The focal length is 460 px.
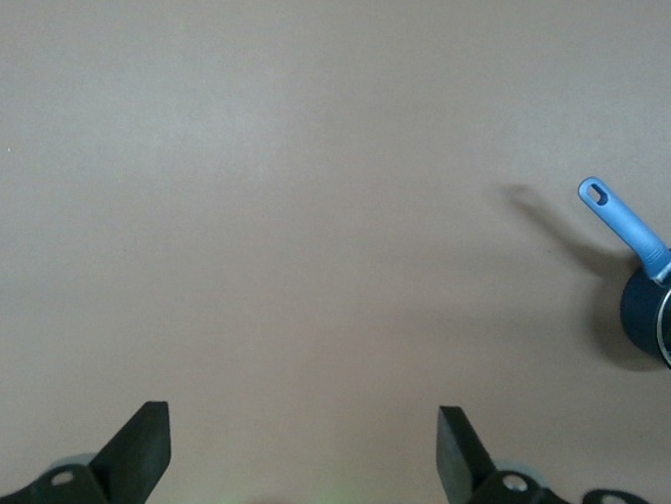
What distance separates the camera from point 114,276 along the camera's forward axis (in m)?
0.65

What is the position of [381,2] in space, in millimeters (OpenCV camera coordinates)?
(59, -319, 586)

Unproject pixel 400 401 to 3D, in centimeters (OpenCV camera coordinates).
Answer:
(9.5, 22.0, 66.6)

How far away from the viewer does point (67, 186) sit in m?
0.63

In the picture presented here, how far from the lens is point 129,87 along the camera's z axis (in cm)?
60.7

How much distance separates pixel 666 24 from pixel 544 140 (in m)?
0.20

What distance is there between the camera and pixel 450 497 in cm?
13.5

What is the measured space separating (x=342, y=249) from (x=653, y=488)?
0.59 m

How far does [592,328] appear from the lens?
0.65 metres

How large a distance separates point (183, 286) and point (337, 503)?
16.05 inches

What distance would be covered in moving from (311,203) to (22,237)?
1.364 ft

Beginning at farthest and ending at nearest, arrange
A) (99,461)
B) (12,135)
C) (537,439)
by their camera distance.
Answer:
1. (537,439)
2. (12,135)
3. (99,461)

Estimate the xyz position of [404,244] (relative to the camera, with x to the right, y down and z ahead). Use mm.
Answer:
(96, -10, 632)

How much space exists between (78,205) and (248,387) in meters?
0.35

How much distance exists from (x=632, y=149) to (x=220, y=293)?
59.6 centimetres

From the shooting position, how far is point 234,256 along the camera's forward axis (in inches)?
25.16

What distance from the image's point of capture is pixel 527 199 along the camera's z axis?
62.0cm

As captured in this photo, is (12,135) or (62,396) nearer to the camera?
(12,135)

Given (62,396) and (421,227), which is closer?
(421,227)

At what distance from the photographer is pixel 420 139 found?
611 mm

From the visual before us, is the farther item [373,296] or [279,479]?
[279,479]

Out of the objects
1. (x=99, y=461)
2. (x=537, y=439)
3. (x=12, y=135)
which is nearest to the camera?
(x=99, y=461)

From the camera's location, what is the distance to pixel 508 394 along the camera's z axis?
0.66 m
